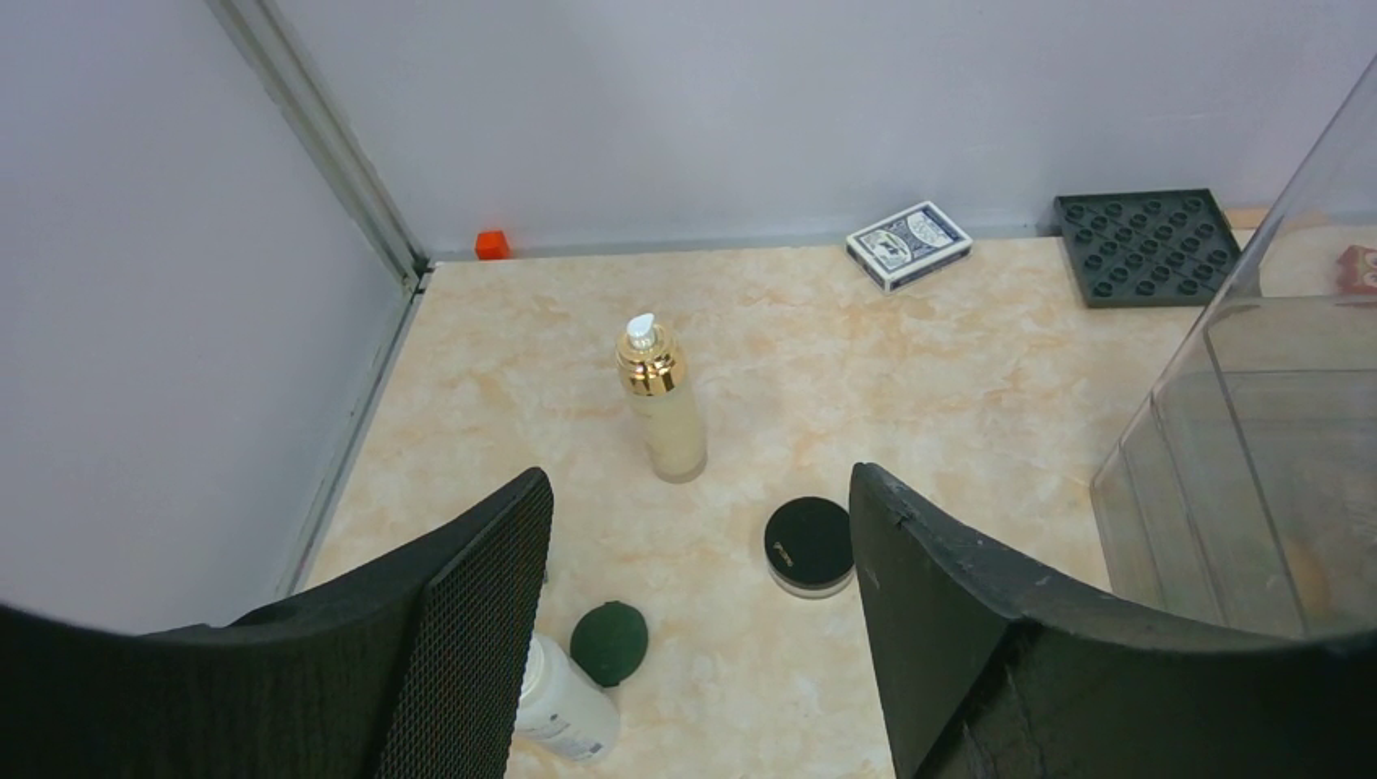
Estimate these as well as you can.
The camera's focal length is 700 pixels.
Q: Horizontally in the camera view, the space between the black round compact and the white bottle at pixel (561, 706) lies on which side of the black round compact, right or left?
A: left
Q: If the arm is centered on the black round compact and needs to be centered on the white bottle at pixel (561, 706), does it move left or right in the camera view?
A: left
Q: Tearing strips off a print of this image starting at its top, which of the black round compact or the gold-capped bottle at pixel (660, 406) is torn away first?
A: the gold-capped bottle
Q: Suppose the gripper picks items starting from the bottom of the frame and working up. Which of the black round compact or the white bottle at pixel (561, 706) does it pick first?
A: the white bottle
